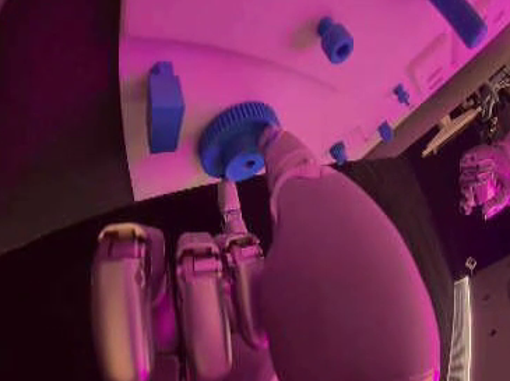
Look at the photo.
What size is the blue block at [164, 108] along its longest edge? about 3.1 cm
Quick check: how far is the wheel at [241, 140] from the blue block at [164, 108]? about 6.0 cm
How far is the blue block at [164, 108] from me, looking through this camera? about 5.6 cm
